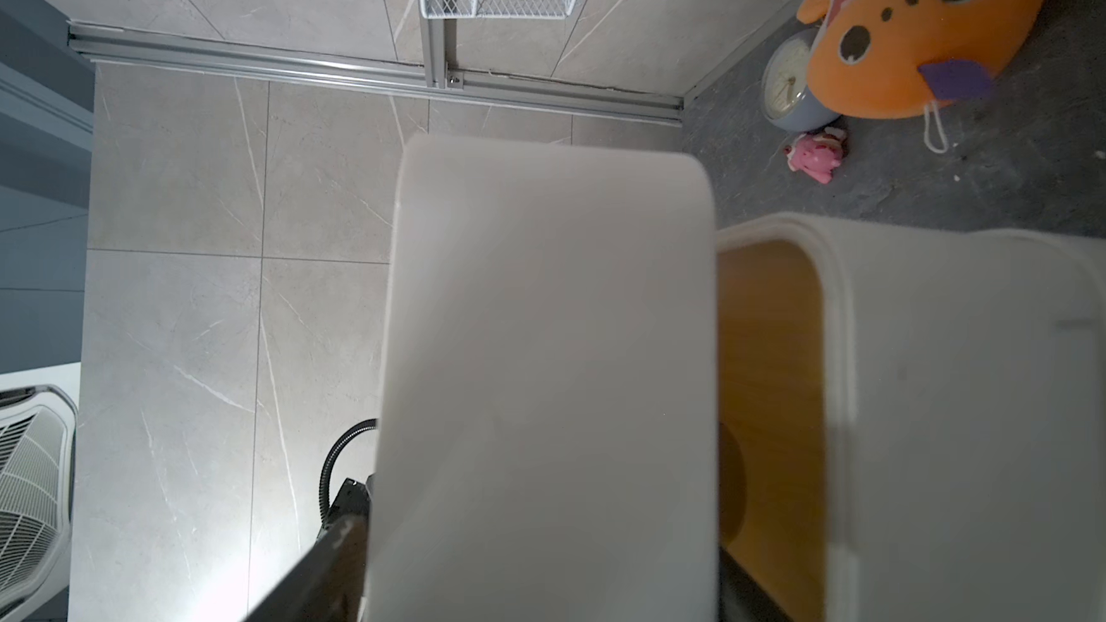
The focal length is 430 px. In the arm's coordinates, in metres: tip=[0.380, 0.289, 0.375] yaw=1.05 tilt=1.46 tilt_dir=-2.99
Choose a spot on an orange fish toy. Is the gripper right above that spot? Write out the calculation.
Orange fish toy: pixel (926, 6)
Spot straight below the gripper: (736, 537)
Offset right in the picture ≈ -0.021 m (measured parallel to the ground, though from here the point appears right of the landing spot)
Offset up in the picture ≈ 0.273 m
Picture right, in the arm's axes = (cos(yaw), sin(yaw)) = (cos(1.05), sin(1.05)) = (0.498, 0.867)
Picture up, in the arm's axes = (-sin(yaw), cos(yaw)) = (-0.867, 0.498)
Move = offset right × picture right + offset up × picture up = -0.021 × (0.498, 0.867) + 0.273 × (-0.867, 0.498) = (-0.247, 0.118) m
Target = tip + move = (0.380, 0.289) + (-0.247, 0.118) = (0.133, 0.407) m
Distance to move = √((-0.247)² + 0.118²) = 0.274 m
Lined up (within 0.02 m)? 0.274 ≥ 0.02, so no
